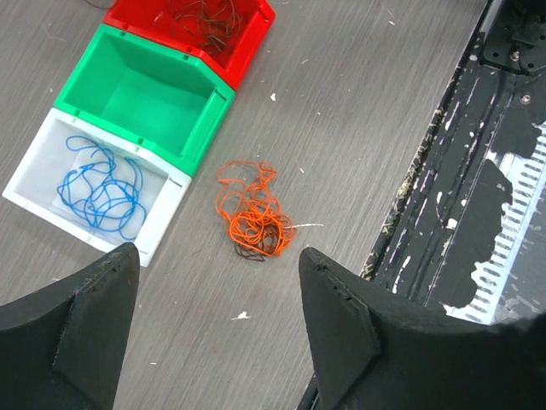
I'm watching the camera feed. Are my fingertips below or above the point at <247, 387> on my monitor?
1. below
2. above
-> 2
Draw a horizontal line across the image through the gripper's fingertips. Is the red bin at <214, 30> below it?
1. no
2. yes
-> 1
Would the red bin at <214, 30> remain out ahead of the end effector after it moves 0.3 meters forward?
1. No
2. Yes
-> 2
